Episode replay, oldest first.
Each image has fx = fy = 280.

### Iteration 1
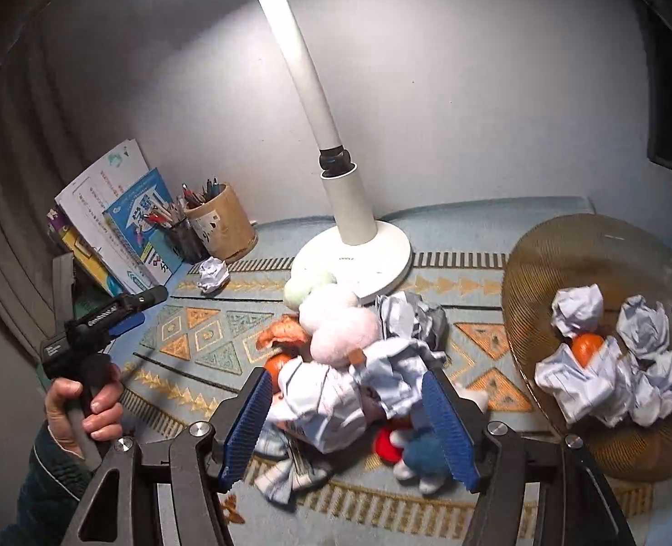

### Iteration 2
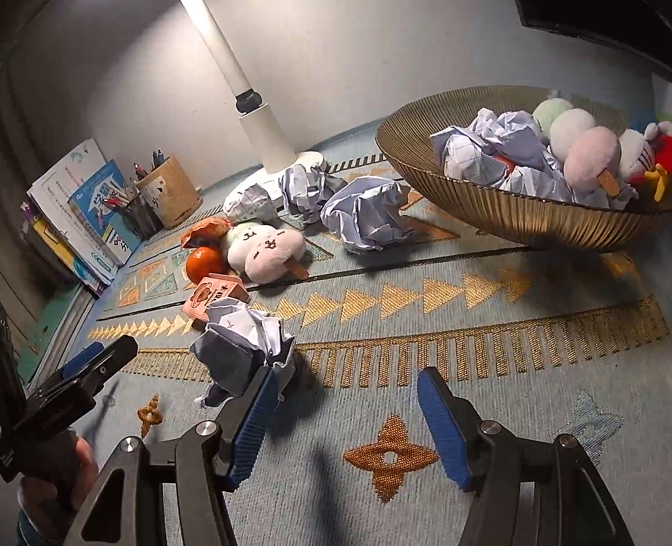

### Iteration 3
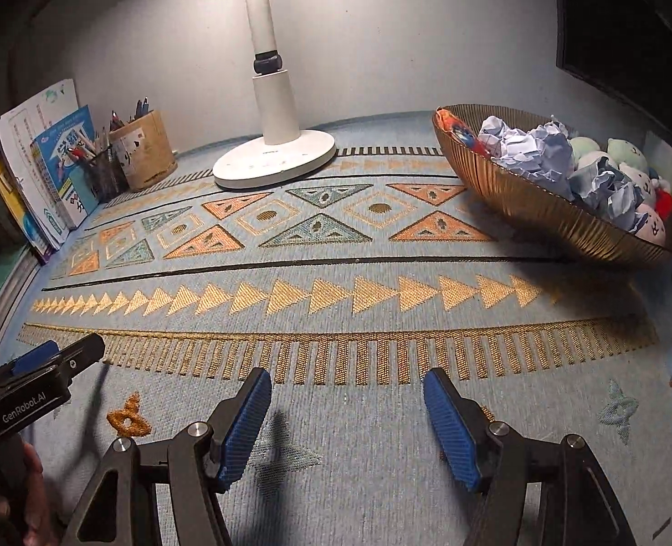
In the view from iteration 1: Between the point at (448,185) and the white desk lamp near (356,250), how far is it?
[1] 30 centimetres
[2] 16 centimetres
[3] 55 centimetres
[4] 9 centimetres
2
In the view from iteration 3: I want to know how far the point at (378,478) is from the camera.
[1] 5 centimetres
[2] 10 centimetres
2
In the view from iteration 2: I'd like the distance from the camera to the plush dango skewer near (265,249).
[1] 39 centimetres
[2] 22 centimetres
2
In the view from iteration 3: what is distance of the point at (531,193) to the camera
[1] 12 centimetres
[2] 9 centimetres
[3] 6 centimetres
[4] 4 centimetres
1
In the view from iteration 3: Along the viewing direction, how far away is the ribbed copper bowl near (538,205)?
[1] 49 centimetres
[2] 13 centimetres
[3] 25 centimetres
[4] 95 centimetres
2
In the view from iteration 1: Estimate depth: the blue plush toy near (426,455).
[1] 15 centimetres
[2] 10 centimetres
1
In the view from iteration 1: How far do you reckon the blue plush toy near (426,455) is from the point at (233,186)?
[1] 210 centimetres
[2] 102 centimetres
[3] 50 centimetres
3
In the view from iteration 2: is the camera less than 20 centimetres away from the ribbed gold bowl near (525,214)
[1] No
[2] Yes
2
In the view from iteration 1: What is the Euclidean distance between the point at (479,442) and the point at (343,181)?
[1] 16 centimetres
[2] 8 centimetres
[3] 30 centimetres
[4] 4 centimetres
3
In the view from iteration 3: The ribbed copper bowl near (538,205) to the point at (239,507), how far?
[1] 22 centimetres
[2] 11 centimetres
1
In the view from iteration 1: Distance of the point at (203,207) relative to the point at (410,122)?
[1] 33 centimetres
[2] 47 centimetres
1
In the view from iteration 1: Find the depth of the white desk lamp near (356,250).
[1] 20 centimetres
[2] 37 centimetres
2
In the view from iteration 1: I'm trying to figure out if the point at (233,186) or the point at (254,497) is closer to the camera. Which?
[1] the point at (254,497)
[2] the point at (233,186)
1
